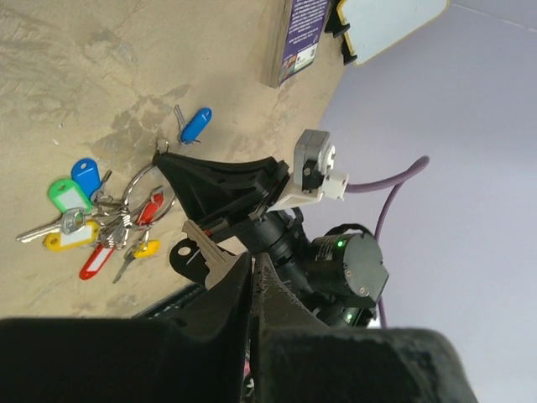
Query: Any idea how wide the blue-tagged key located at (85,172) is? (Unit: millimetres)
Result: 20 mm
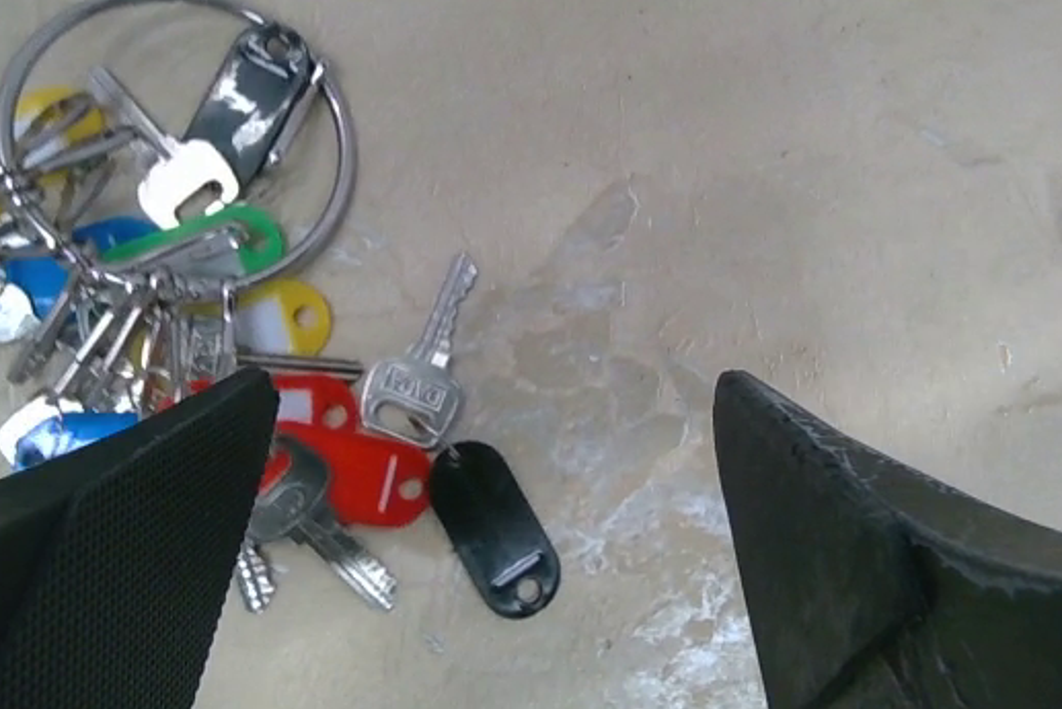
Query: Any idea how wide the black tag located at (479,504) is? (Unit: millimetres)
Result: 21 mm
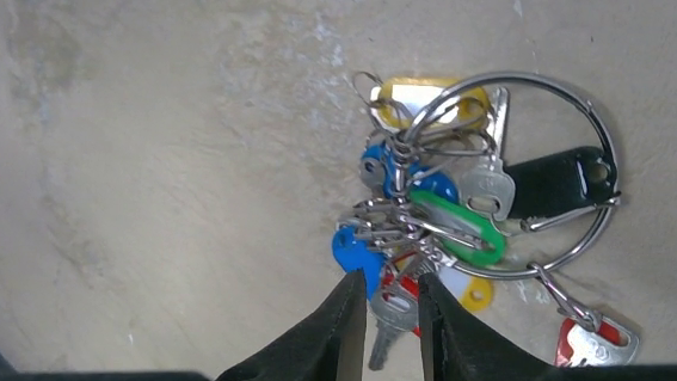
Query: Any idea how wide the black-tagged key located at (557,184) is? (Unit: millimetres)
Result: 23 mm
